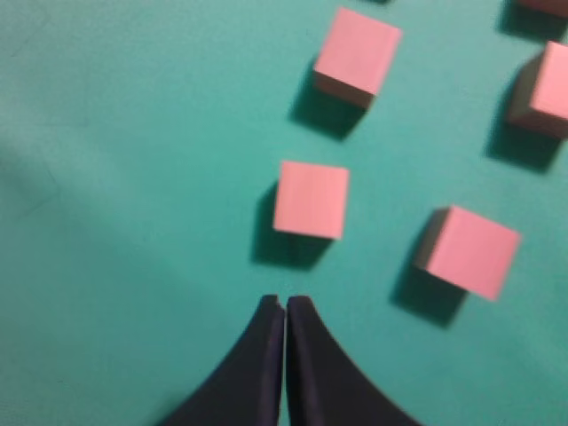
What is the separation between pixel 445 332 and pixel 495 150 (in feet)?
0.299

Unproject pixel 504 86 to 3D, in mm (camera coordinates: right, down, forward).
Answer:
(107, -54, 215)

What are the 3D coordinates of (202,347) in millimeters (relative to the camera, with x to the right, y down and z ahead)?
(-41, 74, 216)

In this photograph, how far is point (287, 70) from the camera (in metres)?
0.223

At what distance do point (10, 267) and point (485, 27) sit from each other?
0.268 m

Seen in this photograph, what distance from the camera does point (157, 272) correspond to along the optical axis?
8.64 inches

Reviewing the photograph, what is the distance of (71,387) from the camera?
0.220 meters

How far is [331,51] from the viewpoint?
0.194m

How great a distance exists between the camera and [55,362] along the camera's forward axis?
22.1 centimetres

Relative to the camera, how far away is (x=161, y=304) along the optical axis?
0.716 feet

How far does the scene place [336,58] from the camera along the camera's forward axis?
19.4 centimetres

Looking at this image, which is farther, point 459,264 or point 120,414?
point 120,414

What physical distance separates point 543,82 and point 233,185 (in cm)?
14.7

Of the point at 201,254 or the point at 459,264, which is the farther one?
the point at 201,254

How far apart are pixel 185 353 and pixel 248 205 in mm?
79

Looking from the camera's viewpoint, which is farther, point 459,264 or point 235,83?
point 235,83

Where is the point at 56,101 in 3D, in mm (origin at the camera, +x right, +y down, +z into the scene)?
(-119, -49, 228)

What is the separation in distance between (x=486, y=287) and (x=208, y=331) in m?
0.130

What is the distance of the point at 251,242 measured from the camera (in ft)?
0.715

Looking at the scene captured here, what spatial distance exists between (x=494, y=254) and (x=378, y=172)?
64 millimetres

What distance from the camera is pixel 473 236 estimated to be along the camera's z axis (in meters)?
0.184
